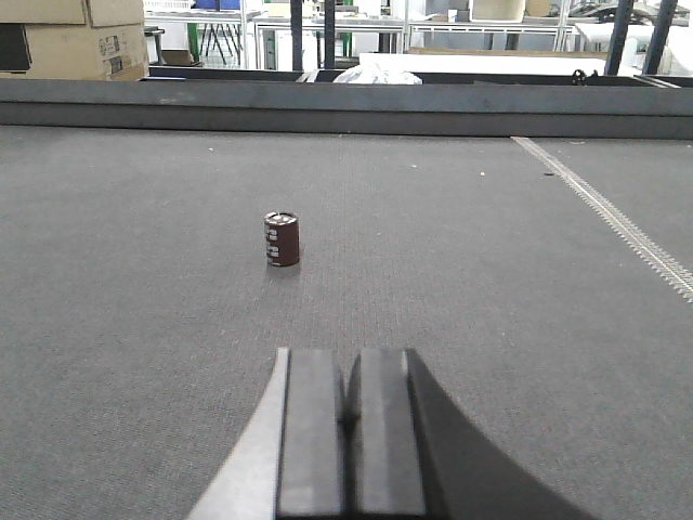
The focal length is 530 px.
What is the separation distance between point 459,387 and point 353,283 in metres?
0.143

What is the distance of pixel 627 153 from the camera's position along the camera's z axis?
0.811 metres

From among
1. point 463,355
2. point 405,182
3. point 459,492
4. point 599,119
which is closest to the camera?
point 459,492

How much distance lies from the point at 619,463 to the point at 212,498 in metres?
0.281

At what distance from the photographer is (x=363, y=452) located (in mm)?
83

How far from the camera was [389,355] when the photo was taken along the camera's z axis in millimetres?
108

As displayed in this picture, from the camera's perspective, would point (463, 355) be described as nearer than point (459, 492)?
No

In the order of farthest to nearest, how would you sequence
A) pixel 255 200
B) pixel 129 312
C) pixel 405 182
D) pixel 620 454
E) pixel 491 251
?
pixel 405 182
pixel 255 200
pixel 491 251
pixel 129 312
pixel 620 454

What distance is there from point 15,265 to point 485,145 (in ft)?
2.161

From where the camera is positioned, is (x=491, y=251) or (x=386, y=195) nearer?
(x=491, y=251)

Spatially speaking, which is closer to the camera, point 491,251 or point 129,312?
point 129,312

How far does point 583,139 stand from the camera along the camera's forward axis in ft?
2.916

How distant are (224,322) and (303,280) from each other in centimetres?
8.4

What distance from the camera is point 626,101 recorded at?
867 millimetres

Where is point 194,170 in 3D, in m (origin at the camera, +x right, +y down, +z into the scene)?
(-0.201, -0.094, 0.704)

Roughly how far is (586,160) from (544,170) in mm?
89

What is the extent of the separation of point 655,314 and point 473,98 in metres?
0.547

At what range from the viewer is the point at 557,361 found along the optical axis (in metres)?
0.365

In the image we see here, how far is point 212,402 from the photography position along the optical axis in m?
0.323

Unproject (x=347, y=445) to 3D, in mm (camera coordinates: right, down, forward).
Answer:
(0, 32, 85)

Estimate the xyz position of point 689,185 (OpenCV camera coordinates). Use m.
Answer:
(0.437, -0.071, 0.685)

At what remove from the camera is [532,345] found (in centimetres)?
38.1

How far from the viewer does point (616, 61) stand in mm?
1785
